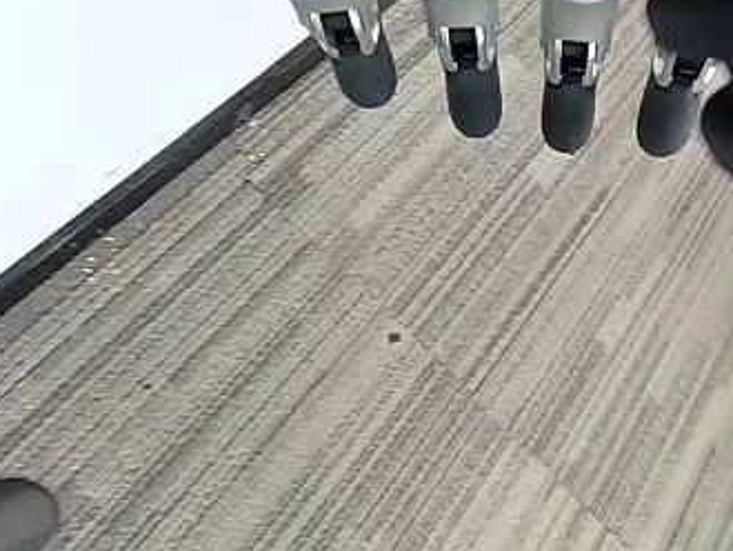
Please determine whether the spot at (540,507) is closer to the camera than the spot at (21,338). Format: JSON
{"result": false}

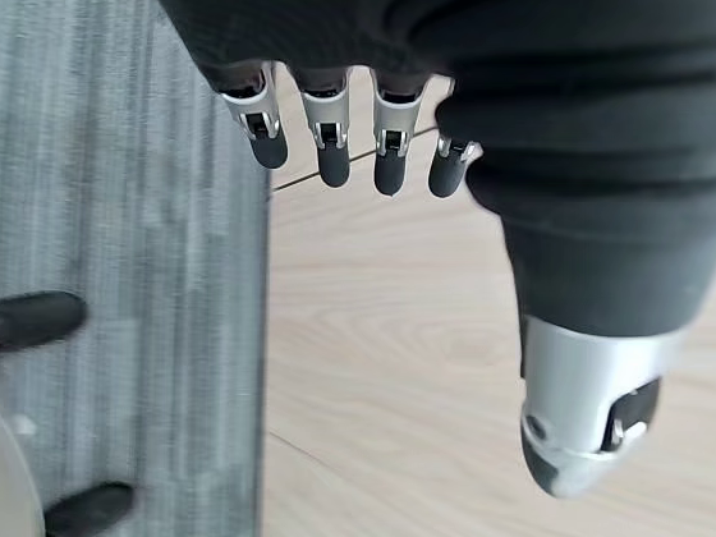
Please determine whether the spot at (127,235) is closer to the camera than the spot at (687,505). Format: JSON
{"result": false}

